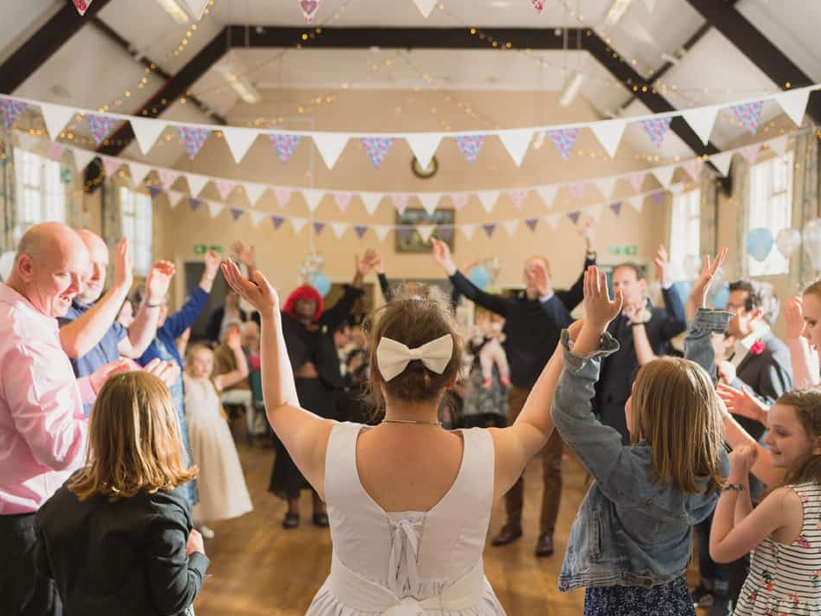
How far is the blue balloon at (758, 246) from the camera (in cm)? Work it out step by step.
Edge pixels: (760, 227), (760, 261)
Physical size ≈ 32.2 cm
Size in the image = 261 - 227 = 34 px
Focal length ≈ 800 px
Depth = focal length × physical size / size in the image = 800 × 32.2 / 34 = 757.6 cm
